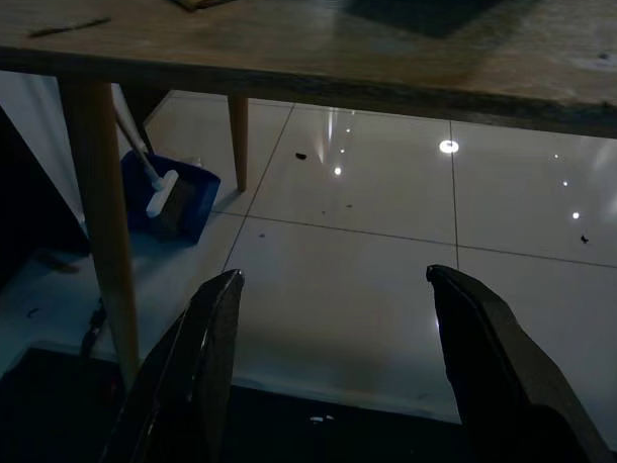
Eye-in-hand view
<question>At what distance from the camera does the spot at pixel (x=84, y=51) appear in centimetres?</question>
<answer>23.2 cm.</answer>
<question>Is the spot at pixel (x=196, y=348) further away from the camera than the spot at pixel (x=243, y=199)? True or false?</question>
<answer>False.</answer>
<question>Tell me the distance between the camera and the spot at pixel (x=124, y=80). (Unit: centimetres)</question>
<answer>23.7 cm.</answer>
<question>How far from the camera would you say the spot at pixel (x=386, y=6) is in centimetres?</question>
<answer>26.3 cm.</answer>
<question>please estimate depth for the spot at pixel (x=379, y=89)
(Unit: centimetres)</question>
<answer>20.0 cm.</answer>
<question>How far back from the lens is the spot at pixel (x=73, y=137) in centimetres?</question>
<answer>43.4 cm.</answer>
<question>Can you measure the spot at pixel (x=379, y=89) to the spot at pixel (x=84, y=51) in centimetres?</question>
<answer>16.8 cm.</answer>
